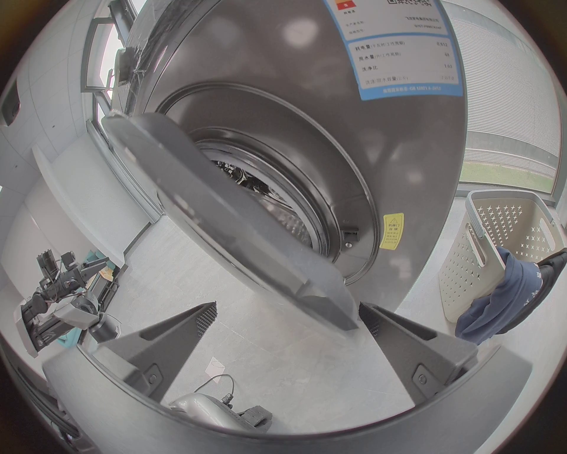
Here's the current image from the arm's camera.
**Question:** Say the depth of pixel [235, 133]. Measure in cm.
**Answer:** 13.5

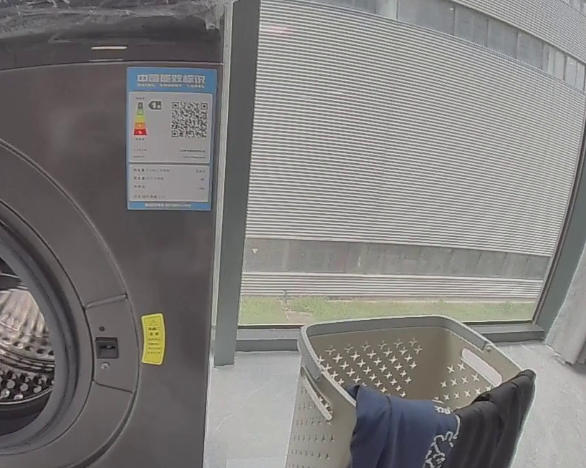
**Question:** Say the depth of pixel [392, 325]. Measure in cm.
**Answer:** 74.1

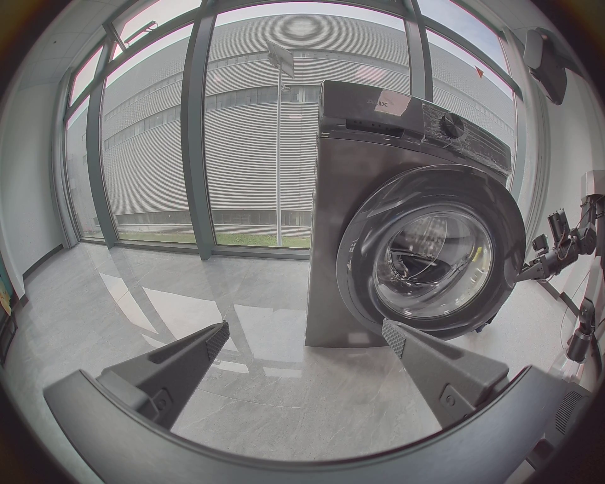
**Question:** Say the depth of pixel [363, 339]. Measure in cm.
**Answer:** 55.1

